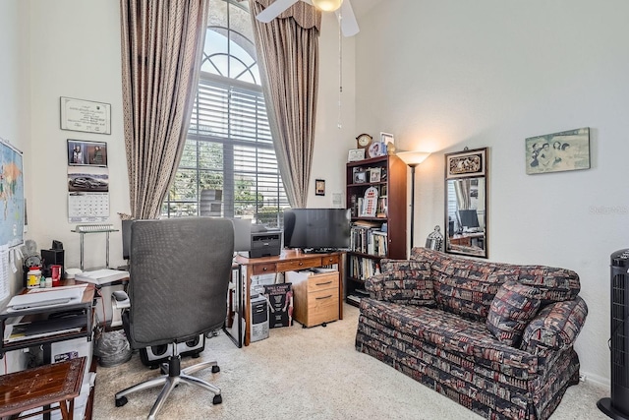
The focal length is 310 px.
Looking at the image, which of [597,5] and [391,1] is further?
[391,1]

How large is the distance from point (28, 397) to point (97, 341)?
54.1 inches

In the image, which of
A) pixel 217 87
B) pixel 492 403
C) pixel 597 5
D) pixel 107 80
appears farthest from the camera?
pixel 217 87

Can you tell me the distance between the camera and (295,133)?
12.6 feet

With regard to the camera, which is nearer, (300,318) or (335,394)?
(335,394)

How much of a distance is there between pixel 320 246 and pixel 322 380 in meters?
1.47

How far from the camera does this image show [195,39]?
3166 millimetres

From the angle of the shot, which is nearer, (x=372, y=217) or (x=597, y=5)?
(x=597, y=5)

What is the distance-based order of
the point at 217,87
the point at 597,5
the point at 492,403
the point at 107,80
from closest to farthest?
1. the point at 492,403
2. the point at 597,5
3. the point at 107,80
4. the point at 217,87

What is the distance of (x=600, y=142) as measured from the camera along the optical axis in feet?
7.27

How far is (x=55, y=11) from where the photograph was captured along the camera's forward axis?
102 inches

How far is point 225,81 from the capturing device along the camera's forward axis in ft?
11.6

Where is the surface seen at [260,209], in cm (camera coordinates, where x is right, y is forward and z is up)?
(-67, 382, 1)

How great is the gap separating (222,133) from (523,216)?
316cm

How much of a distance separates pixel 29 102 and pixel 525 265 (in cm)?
428

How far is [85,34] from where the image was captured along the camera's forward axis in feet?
8.87

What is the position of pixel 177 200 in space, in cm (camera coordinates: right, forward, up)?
(-147, 327, 11)

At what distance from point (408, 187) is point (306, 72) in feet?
6.42

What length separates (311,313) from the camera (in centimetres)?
321

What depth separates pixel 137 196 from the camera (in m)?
2.91

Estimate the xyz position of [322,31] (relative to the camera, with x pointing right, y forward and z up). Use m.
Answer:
(0.11, 4.14, 2.41)

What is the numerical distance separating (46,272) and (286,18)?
3608 mm

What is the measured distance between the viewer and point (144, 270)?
1.67m
